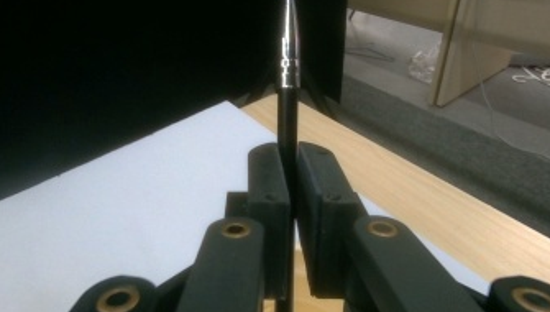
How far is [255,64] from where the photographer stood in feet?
3.664

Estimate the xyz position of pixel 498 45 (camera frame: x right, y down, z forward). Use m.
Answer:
(0.885, -0.441, 1.456)

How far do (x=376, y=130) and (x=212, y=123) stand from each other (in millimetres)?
1277

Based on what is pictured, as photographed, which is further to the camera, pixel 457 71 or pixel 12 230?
pixel 457 71

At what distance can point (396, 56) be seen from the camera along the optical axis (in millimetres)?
2191

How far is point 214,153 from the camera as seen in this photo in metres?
0.440

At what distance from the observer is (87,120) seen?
31.35 inches

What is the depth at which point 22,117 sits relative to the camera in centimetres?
69.6

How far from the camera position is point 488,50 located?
1767mm

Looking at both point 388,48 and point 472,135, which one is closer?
point 472,135

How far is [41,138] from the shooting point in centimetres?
74.1

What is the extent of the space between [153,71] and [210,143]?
1.649ft

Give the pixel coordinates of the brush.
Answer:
[284,109]

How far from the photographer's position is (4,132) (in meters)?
0.684

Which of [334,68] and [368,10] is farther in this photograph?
[368,10]

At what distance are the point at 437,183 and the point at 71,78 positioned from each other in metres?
0.720

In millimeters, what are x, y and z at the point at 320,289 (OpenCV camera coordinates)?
(10, 30, 80)

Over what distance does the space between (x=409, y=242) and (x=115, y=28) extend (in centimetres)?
83.5
